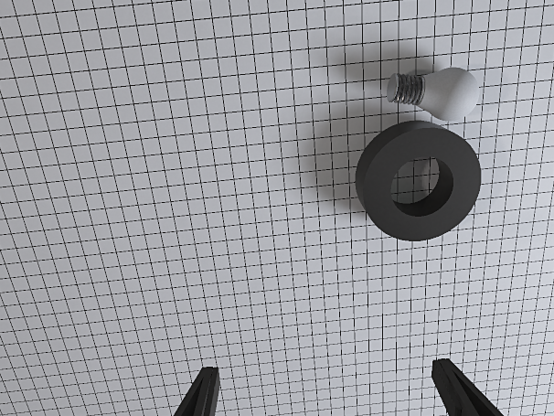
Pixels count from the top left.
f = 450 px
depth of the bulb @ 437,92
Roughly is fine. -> about 21 centimeters
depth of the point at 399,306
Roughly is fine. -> about 28 centimeters
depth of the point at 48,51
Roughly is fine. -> about 21 centimeters
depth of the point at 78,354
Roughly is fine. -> about 28 centimeters
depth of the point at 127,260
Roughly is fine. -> about 25 centimeters
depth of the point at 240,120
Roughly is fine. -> about 23 centimeters
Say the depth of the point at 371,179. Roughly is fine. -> about 22 centimeters
